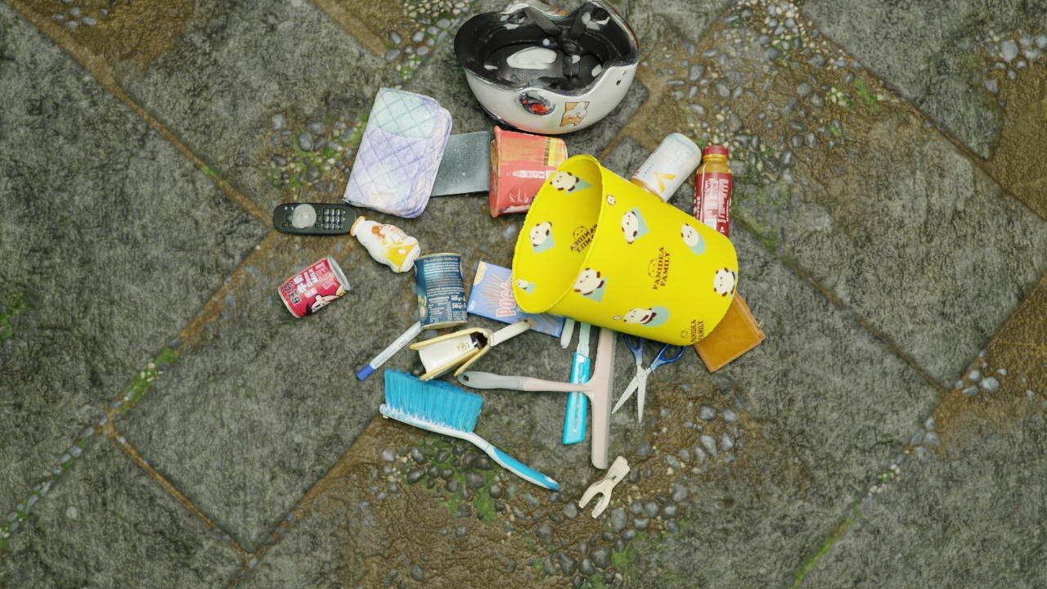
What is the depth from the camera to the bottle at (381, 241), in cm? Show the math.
Edges: (353, 224), (413, 263)
Real span across the line of sight ≈ 11.4 cm
Span in the image = √((413 − 353)² + (263 − 224)²) = 72 px
Focal length ≈ 750 px
Depth = focal length × real span ÷ span in the image = 750 × 11.4 ÷ 72 = 118.8 cm
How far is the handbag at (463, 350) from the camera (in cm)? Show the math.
Edges: (419, 356), (532, 325)
Real span across the line of sight ≈ 17.6 cm
Span in the image = √((532 − 419)² + (356 − 325)²) = 117 px
Depth = focal length × real span ÷ span in the image = 750 × 17.6 ÷ 117 = 112.8 cm
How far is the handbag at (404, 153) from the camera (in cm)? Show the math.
Edges: (419, 93), (382, 211)
Real span across the line of sight ≈ 19.6 cm
Span in the image = √((419 − 382)² + (211 − 93)²) = 124 px
Depth = focal length × real span ÷ span in the image = 750 × 19.6 ÷ 124 = 118.5 cm
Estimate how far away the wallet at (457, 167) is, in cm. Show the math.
Edges: (461, 133), (461, 193)
Real span across the line of sight ≈ 9.6 cm
Span in the image = 193 − 133 = 60 px
Depth = focal length × real span ÷ span in the image = 750 × 9.6 ÷ 60 = 120.0 cm
